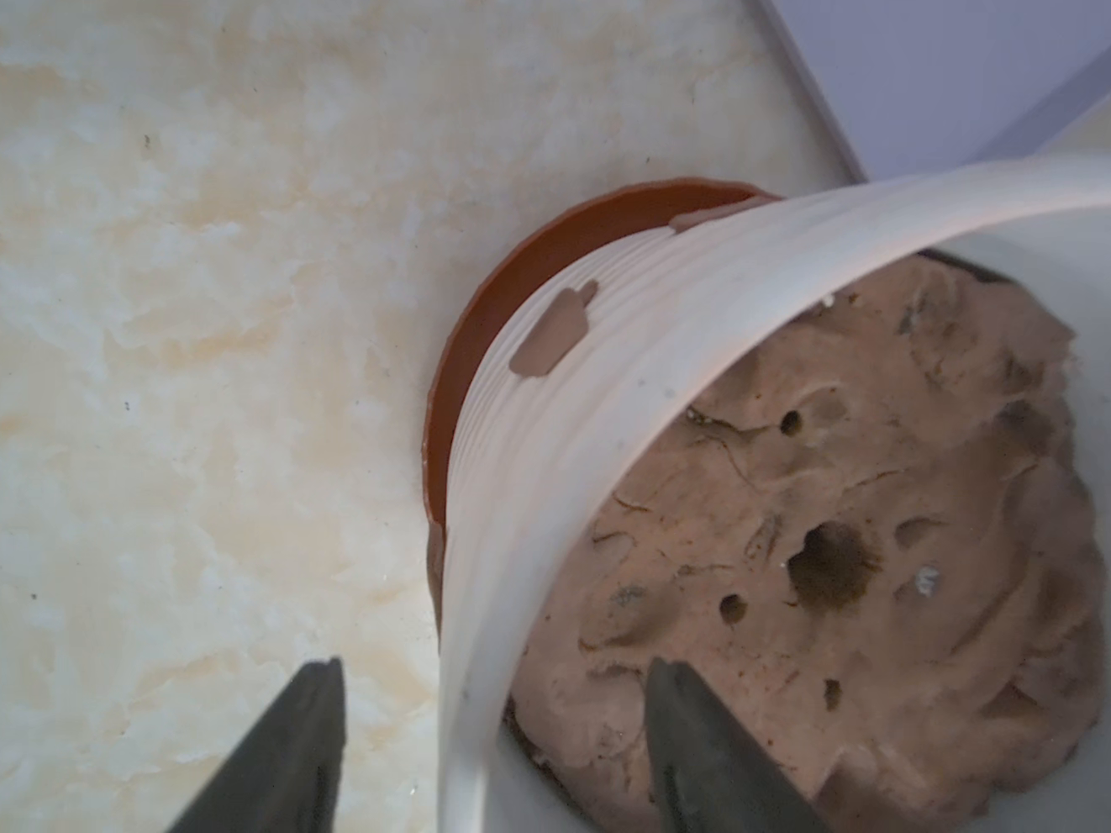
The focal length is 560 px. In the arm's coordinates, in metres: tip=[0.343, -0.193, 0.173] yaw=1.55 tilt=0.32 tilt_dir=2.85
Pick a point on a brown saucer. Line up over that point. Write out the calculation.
Brown saucer: pixel (460, 346)
Where the gripper would land: (475, 672)
Error right in the image ≈ 0.007 m, ignoring height (the point only appears left of the landing spot because of the viewpoint)
Error up in the image ≈ 0.030 m
Image right, in the arm's axes = (cos(yaw), sin(yaw)) = (cos(1.55), sin(1.55)) = (0.021, 1.000)
Image up, in the arm's axes = (-sin(yaw), cos(yaw)) = (-1.000, 0.021)
Move = error right * image right + error up * image up = 0.007 * (0.021, 1.000) + 0.030 * (-1.000, 0.021) = (-0.030, 0.008) m
Goal = tip + move = (0.343, -0.193) + (-0.030, 0.008) = (0.313, -0.185) m
Length of the move = sqrt((-0.030)^2 + 0.008^2) = 0.031 m
Lined up before the move (within 0.02 m)? 0.031 >= 0.02, so no
